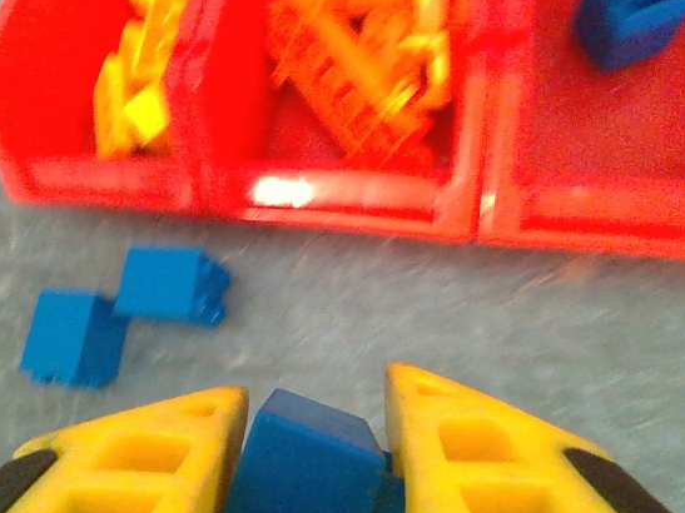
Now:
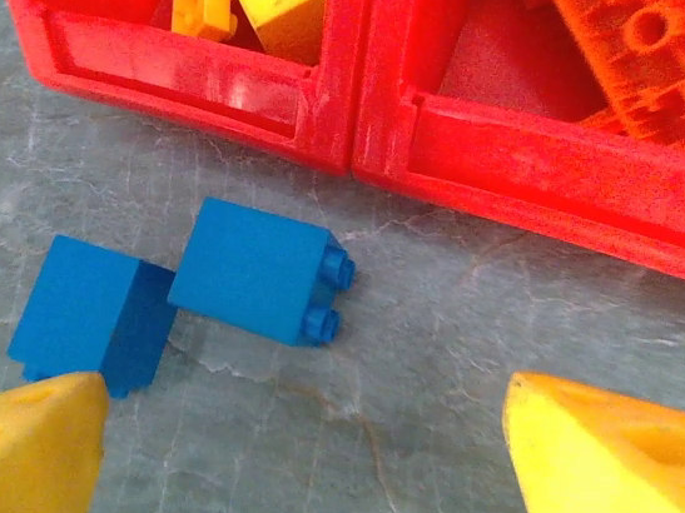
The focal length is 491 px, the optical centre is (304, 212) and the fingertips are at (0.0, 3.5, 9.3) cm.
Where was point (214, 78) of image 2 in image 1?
[124, 177]
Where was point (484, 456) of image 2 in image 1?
[320, 364]
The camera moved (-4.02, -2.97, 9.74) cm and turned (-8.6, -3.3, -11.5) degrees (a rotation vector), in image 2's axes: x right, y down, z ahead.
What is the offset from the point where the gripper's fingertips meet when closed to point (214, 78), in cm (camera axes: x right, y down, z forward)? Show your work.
Same point in image 1: (124, 177)
Lens distortion: small
Without the rotation = (124, 177) rotated by (8.6, 3.3, 11.5) degrees = (169, 70)
Disparity in x = 169 - 214 = -45 px
Pixels from centre = 169 - 304 = -135 px
Depth = (focal length * move right - pixels from centre * move ahead) / disparity = (491 * (-4.02) - (-135) * 9.74) / (-45) = (-1973.82 - (-1314.9)) / (-45) = -658.92 / (-45) = 14.6 cm
Right of the camera = (x - centre x) * depth / focal length = (214 - 304) * 14.6 / 491 = -2.7 cm
Down from the camera = (y - centre y) * depth / focal length = (78 - 212) * 14.6 / 491 = -4.0 cm
Offset = (right, down, depth) - fingertips = (-2.7, -4.0, 14.6) - (0.0, 3.5, 9.3) = (-2.7, -7.5, 5.3) cm
Between the fingers? no
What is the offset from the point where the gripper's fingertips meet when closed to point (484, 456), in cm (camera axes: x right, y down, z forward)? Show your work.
Same point in image 1: (320, 364)
Lens distortion: small
Without the rotation = (320, 364) rotated by (8.6, 3.3, 11.5) degrees = (325, 290)
Disparity in y = 290 - 456 = -166 px
Pixels from centre = 290 - 212 = 78 px
Depth = (focal length * move down - pixels from centre * move ahead) / disparity = (491 * (-2.97) - 78 * 9.74) / (-166) = (-1458.27 - 759.72) / (-166) = -2217.99 / (-166) = 13.4 cm
Right of the camera = (x - centre x) * depth / focal length = (484 - 304) * 13.4 / 491 = 4.9 cm
Down from the camera = (y - centre y) * depth / focal length = (456 - 212) * 13.4 / 491 = 6.7 cm
Offset = (right, down, depth) - fingertips = (4.9, 6.7, 13.4) - (0.0, 3.5, 9.3) = (4.9, 3.2, 4.1) cm
Between the fingers? no
